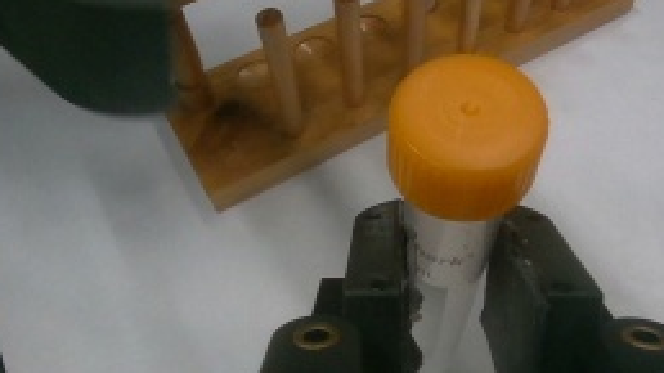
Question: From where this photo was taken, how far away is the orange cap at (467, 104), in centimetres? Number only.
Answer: 5.7

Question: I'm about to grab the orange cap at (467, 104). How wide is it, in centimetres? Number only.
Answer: 1.6

